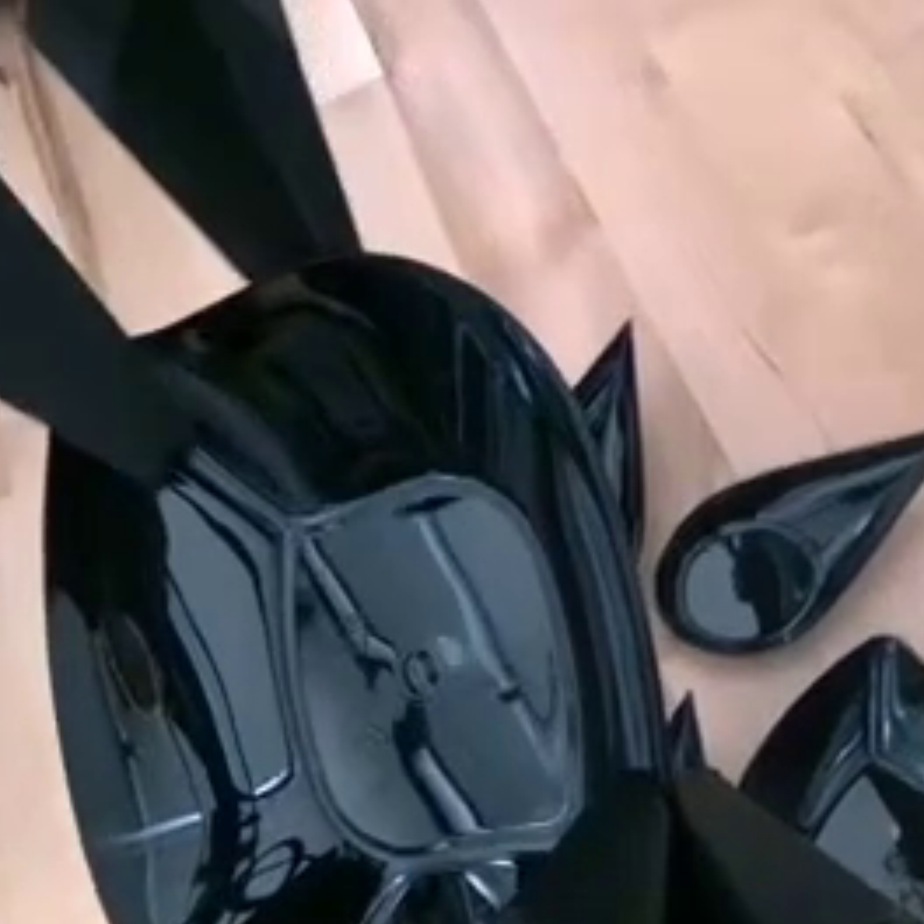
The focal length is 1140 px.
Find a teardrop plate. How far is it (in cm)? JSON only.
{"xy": [799, 547], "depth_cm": 32.4}
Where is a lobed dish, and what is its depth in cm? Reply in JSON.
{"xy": [922, 771], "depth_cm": 28.3}
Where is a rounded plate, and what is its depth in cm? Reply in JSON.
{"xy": [358, 659], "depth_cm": 13.0}
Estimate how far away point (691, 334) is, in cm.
36.9
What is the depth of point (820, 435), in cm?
34.8
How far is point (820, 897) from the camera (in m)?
0.077
